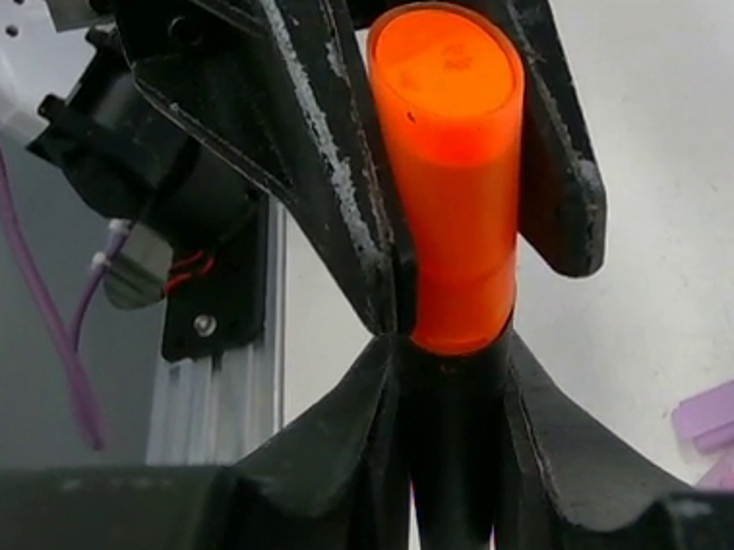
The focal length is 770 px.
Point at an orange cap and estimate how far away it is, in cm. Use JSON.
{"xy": [446, 68], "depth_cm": 7.4}
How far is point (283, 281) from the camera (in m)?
0.476
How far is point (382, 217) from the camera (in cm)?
7.5
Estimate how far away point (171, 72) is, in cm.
12.2
